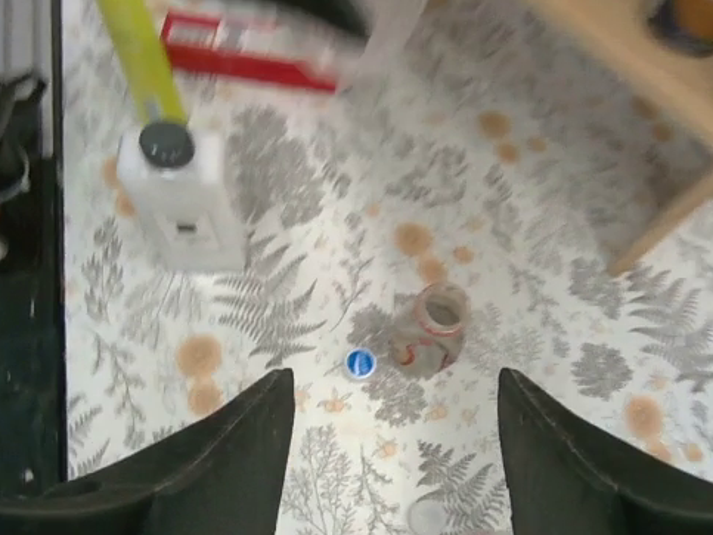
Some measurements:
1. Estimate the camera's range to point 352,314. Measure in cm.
Maybe 56.3 cm.
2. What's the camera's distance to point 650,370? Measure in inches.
It's roughly 22.0 in from the lens.
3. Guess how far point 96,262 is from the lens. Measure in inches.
22.4 in from the camera.
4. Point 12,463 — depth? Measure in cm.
I'd estimate 49.2 cm.
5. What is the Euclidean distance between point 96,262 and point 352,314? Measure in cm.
Approximately 24.7 cm.
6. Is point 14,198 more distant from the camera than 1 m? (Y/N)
N.
